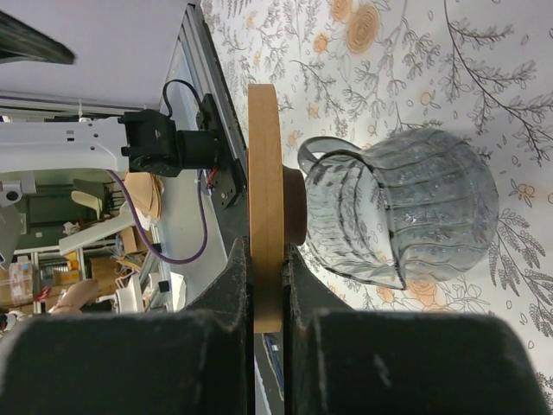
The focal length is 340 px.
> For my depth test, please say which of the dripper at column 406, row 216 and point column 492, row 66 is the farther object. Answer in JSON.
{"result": "point column 492, row 66"}
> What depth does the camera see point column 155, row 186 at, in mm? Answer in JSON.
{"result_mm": 864}
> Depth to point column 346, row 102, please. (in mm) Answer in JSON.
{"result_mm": 320}
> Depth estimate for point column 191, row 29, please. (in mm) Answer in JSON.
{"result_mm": 640}
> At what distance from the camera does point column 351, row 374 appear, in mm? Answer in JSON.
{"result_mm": 30}
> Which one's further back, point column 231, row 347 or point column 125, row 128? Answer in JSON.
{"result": "point column 125, row 128"}
